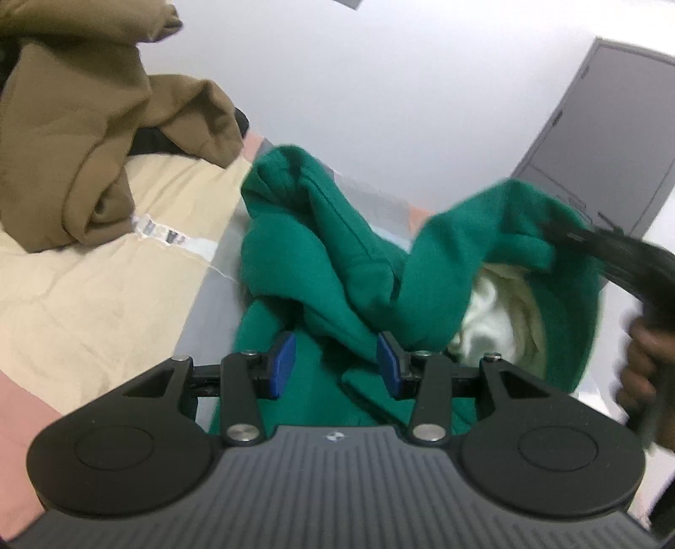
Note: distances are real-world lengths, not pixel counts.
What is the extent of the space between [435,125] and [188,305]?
1.568m

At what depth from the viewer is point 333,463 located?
53mm

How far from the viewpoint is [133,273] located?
25.2 cm

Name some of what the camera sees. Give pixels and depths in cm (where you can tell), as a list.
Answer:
- grey door (612, 127)
- patchwork bedcover (85, 304): 19.9 cm
- crumpled green hoodie (321, 262): 26.8 cm

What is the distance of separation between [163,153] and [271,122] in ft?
3.684

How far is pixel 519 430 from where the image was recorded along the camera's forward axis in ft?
0.183

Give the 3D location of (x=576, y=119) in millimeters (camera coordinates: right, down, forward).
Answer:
(1308, -829, 1214)

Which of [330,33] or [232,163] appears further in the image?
[330,33]

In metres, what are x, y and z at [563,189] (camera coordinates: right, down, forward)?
(1.147, -0.414, 1.273)

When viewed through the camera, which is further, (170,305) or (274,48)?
(274,48)

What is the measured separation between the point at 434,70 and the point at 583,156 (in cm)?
87.5

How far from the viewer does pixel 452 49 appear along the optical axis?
3.927 feet

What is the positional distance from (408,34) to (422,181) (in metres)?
0.812

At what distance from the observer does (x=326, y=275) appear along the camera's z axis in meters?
0.262

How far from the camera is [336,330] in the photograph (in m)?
0.239

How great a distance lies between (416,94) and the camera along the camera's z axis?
1.354 meters

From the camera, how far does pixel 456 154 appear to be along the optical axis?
156.8 centimetres

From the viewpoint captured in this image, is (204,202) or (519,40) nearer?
(204,202)
